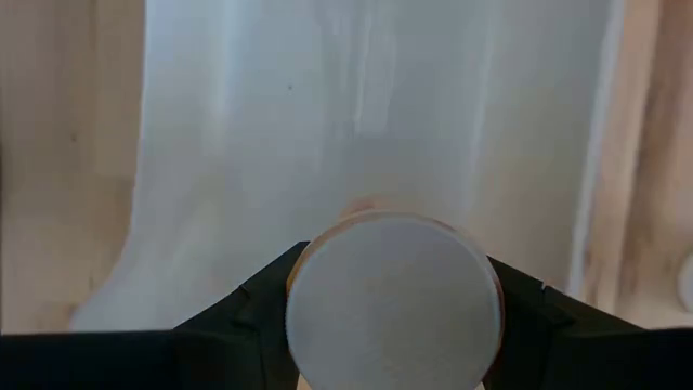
If you measured straight from pixel column 11, row 229 to pixel column 344, row 161 with a ruler, what would you get?
Options: 17.5 cm | 5.1 cm | 9.5 cm
17.5 cm
Range to pixel column 11, row 229?
Options: 17.8 cm | 9.5 cm
17.8 cm
ok so pixel column 409, row 235 and pixel column 87, row 79, which one is further away from the camera in this shot
Options: pixel column 87, row 79 | pixel column 409, row 235
pixel column 87, row 79
Estimate the true distance between pixel column 409, row 235 and pixel column 87, row 79.
Options: 18.7 cm | 6.3 cm | 32.1 cm | 10.9 cm
18.7 cm
What is the distance between the camera and pixel column 517, row 262?
Options: 16.7 cm | 3.7 cm | 7.8 cm
16.7 cm
How long would a straight line from pixel column 517, row 262 to pixel column 366, row 66 be?
Options: 17.6 cm | 11.7 cm
11.7 cm
What depth does the camera see pixel column 366, row 66 at?
Options: 7.6 cm | 16.2 cm | 1.6 cm | 3.5 cm
16.2 cm
